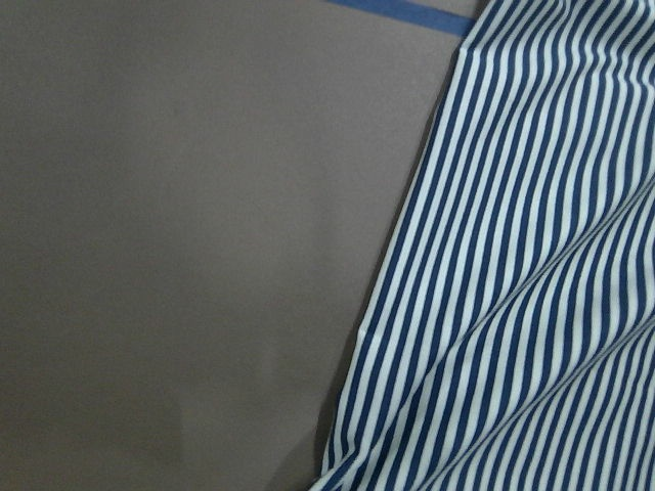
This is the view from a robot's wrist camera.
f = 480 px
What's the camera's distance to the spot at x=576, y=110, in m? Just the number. 0.209
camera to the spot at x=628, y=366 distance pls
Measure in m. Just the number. 0.200
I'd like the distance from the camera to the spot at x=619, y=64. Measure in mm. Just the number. 215
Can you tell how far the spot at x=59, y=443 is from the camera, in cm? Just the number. 16.8
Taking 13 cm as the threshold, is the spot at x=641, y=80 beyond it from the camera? Yes.
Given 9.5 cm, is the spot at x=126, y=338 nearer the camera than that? No.
